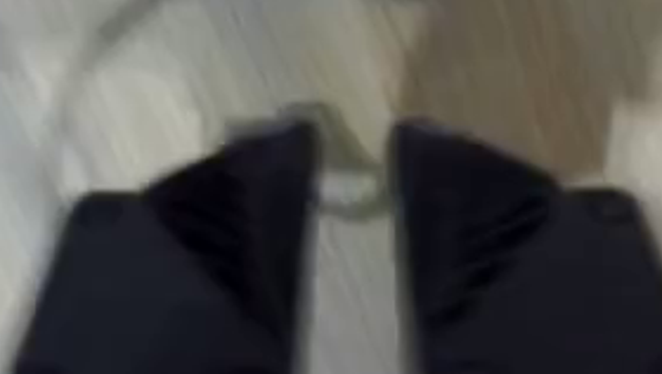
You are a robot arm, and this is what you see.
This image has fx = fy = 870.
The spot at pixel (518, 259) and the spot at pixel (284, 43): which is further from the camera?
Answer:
spot at pixel (284, 43)
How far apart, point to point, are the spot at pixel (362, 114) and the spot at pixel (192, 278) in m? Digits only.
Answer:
0.103
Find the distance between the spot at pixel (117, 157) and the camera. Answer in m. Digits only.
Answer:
0.239
